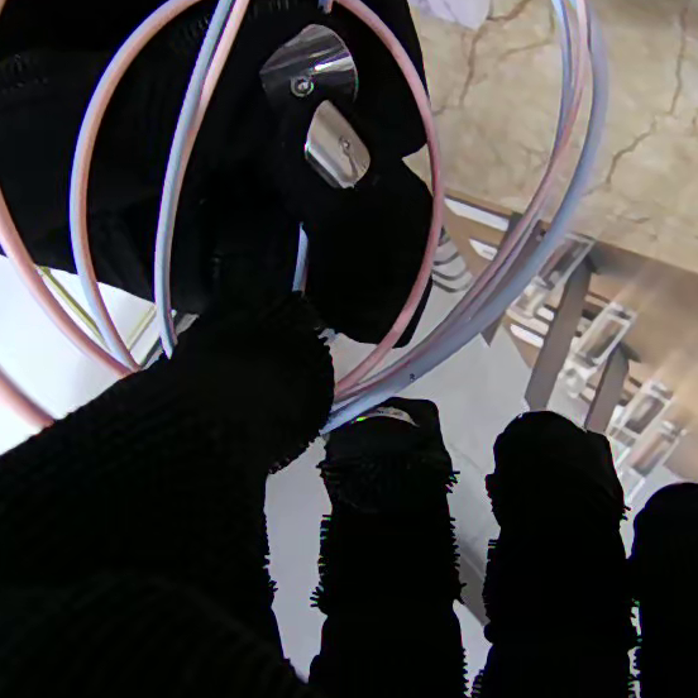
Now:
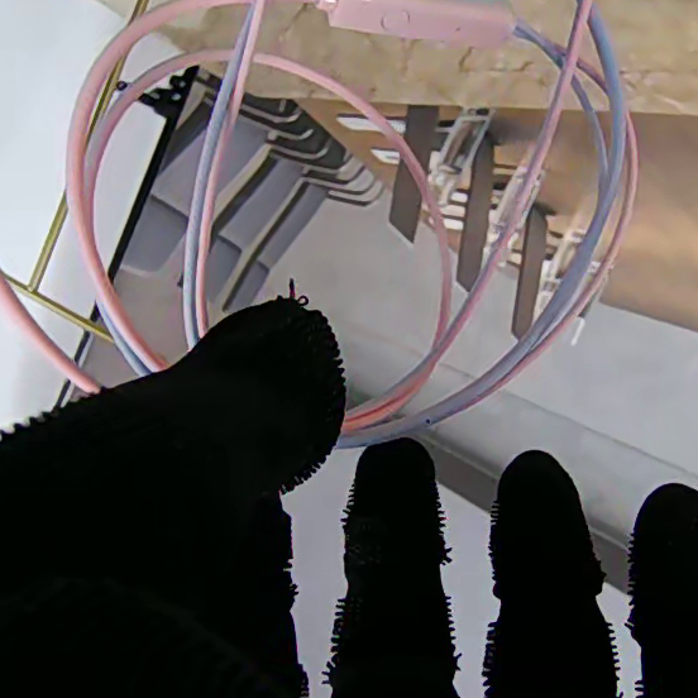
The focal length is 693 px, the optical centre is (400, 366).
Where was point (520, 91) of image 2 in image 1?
[630, 237]
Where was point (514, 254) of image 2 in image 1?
[587, 389]
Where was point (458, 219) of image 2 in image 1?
[540, 335]
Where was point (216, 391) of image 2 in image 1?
on the gripper
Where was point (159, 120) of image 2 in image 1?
hidden
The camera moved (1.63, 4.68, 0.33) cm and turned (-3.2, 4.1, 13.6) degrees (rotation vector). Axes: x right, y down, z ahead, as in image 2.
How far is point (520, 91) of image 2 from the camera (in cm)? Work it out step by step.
Same point in image 1: (630, 237)
Lens distortion: small
Corrected for the turn = (630, 237) rotated by (3.2, -4.1, -13.6) degrees = (539, 155)
Shift in y = 155 - 91 = 64 px
Pixels from centre = 155 - 366 = -211 px
Depth = (focal length × move down - pixels from centre × move ahead) / shift = (693 × 4.68 - (-211) × 0.33) / 64 = (3243.24 - (-69.63)) / 64 = 3312.87 / 64 = 51.8 cm
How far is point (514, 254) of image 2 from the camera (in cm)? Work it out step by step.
Same point in image 1: (587, 389)
Lens distortion: small
Corrected for the turn = (587, 389) rotated by (3.2, -4.1, -13.6) degrees = (531, 312)
Shift in y = 312 - 254 = 58 px
Pixels from centre = 312 - 366 = -54 px
Depth = (focal length × move down - pixels from centre × move ahead) / shift = (693 × 4.68 - (-54) × 0.33) / 58 = (3243.24 - (-17.82)) / 58 = 3261.06 / 58 = 56.2 cm
